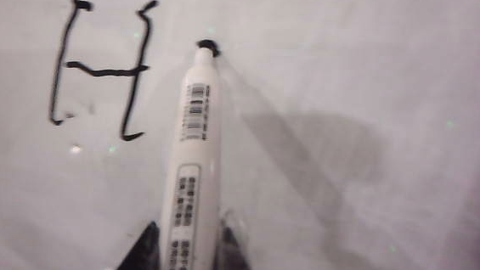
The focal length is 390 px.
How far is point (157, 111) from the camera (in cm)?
17.5
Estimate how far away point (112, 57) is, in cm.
17.4
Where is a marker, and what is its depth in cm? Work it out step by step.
Pixel: (191, 158)
Opposite edges: (168, 168), (219, 169)
Apparent size = sqrt((219 - 168)^2 + (169 - 168)^2) = 51 px
Physical size ≈ 1.4 cm
Distance = focal length * physical size / apparent size = 390 * 1.4 / 51 = 10.7 cm
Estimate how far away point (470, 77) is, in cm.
13.1
